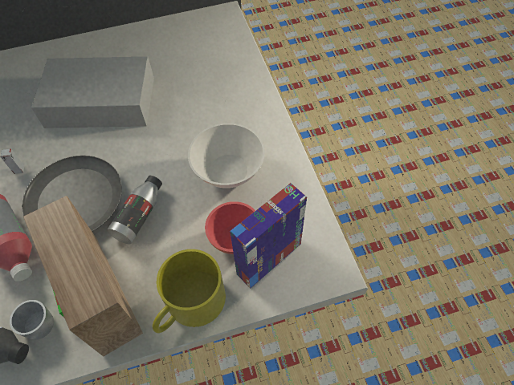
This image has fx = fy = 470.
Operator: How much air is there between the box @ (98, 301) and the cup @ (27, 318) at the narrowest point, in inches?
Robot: 1.7
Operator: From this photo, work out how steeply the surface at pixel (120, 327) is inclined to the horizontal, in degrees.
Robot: 90
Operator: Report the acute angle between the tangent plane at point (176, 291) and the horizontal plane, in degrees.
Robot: 0
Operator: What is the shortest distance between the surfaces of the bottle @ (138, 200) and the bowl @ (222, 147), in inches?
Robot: 2.6
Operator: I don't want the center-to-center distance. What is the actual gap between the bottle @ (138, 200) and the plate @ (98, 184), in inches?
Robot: 0.6
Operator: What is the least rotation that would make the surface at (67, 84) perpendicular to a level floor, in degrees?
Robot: 90
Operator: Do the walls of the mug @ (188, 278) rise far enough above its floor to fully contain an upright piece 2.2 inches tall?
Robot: yes
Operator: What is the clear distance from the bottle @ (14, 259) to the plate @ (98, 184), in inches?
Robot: 0.4
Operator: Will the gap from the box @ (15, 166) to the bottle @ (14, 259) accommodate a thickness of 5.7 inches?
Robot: no
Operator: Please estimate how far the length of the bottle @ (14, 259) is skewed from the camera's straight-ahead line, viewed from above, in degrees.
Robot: 36
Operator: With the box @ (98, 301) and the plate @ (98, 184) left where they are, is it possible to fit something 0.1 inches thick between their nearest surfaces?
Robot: yes
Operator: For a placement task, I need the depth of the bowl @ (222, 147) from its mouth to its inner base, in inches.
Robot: 2.2
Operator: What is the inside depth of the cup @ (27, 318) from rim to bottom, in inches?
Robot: 1.6
